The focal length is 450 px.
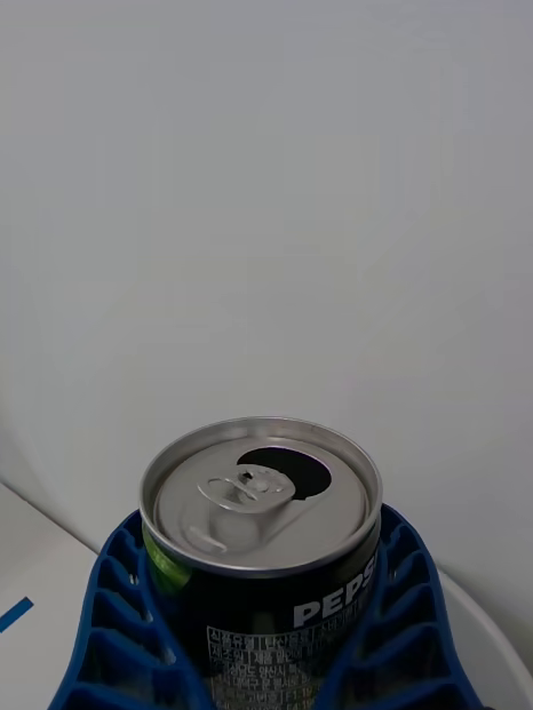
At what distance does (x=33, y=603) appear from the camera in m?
0.49

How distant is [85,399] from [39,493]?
0.27m

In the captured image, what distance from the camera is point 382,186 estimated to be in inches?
6.95

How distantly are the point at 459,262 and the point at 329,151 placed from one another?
0.224ft

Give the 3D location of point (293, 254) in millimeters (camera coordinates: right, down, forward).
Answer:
(12, -47, 211)

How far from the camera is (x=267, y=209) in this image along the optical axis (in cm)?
21.0

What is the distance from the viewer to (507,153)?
0.15 metres

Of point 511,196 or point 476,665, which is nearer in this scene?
point 511,196

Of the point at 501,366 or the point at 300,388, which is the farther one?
the point at 300,388

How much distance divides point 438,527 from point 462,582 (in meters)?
0.04

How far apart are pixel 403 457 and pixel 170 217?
0.18 m

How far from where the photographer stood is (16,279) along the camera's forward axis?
374 mm

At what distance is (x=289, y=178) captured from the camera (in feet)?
0.65

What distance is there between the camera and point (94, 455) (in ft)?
1.41

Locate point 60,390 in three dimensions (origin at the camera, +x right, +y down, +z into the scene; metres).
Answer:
(-0.191, 0.033, 0.412)

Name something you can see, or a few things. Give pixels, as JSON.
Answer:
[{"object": "can", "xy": [263, 526]}]

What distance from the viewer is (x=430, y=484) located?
0.22 meters

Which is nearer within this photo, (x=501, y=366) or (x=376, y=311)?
(x=501, y=366)
